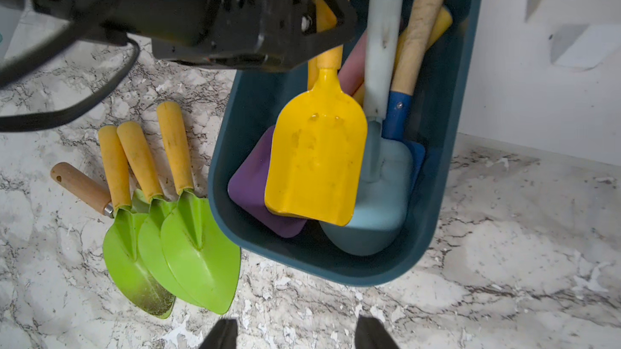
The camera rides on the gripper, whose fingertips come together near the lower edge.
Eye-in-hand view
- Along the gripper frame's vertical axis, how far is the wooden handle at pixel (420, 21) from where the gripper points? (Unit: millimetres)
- up: 87 mm
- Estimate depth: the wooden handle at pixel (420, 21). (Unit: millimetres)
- 207 mm
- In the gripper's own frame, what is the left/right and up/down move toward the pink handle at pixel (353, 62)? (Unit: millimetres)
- right: 53 mm, then up: 58 mm
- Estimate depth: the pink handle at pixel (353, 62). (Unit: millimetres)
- 243 mm
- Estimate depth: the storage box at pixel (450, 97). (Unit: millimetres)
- 191 mm
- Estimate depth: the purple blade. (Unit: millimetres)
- 243 mm
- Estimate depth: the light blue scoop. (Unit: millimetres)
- 217 mm
